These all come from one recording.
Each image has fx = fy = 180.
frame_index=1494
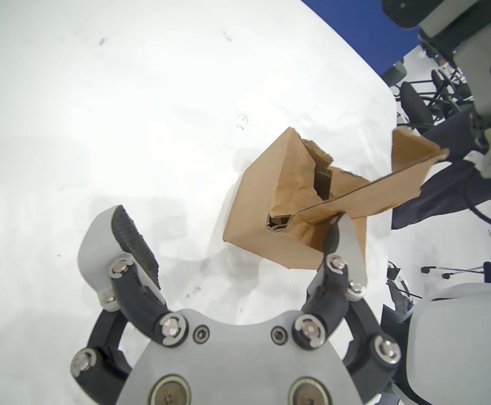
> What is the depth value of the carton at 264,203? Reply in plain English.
The camera is separated from the carton at 264,203 by 11.8 cm.
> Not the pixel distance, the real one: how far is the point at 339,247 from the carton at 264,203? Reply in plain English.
A string stretched from the point at 339,247 to the carton at 264,203 would measure 4.9 cm.
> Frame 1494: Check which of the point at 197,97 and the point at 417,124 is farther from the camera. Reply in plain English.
Between the point at 197,97 and the point at 417,124, the greater distance from the camera belongs to the point at 417,124.
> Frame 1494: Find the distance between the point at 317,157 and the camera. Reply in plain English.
In camera coordinates, the point at 317,157 has a depth of 13.6 cm.
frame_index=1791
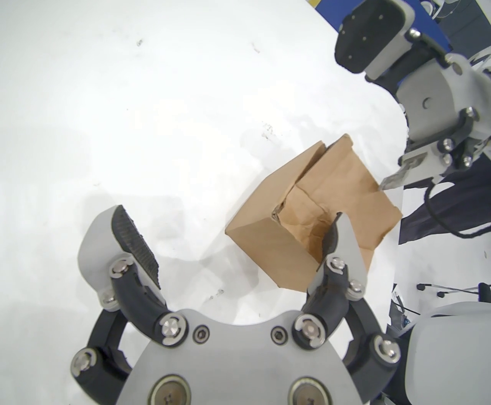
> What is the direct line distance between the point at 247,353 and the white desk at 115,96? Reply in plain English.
The distance separating the point at 247,353 and the white desk at 115,96 is roughly 21.0 cm.
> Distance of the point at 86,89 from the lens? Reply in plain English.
The camera sees the point at 86,89 at a depth of 14.8 cm.
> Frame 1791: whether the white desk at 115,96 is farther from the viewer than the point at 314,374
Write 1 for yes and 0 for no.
1
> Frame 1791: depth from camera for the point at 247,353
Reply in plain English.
The point at 247,353 has a depth from the camera of 5.2 cm.
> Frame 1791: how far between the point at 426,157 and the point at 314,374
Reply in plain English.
The 3D distance between the point at 426,157 and the point at 314,374 comes to 14.7 cm.
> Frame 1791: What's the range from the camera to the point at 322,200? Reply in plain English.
Relative to the camera, the point at 322,200 sits at a depth of 12.1 cm.
